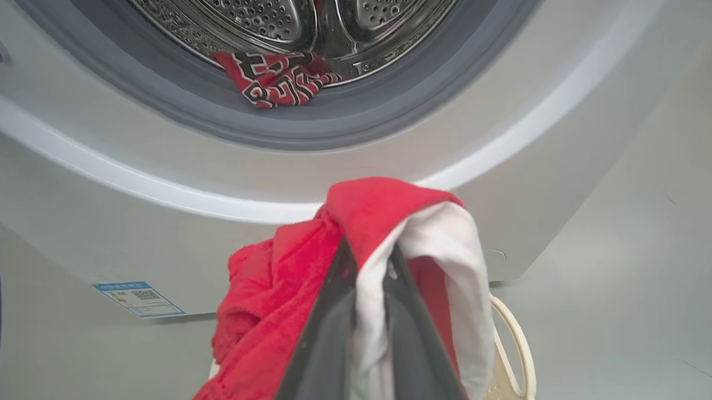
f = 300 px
Need the farther of the spot at [546, 380] and the spot at [563, 301] from the camera. Answer in a sentence. -> Comparing the spot at [546, 380] with the spot at [563, 301], the object at greater depth is the spot at [563, 301].
Need the farther of the spot at [620, 294] and the spot at [123, 56] from the camera. Answer in a sentence. -> Comparing the spot at [620, 294] with the spot at [123, 56], the object at greater depth is the spot at [620, 294].
Need the farther of the spot at [37, 45] and the spot at [633, 357] from the camera. Answer in a sentence. -> Comparing the spot at [37, 45] with the spot at [633, 357], the object at greater depth is the spot at [633, 357].
Along the viewing direction, how far away is the spot at [88, 395]? Answer in a sentence. -> The estimated depth of the spot at [88, 395] from the camera is 14.2 inches.
What distance separates the spot at [620, 294] from the spot at [88, 395]? Answer in a sentence. -> The distance of the spot at [620, 294] from the spot at [88, 395] is about 29.2 inches.
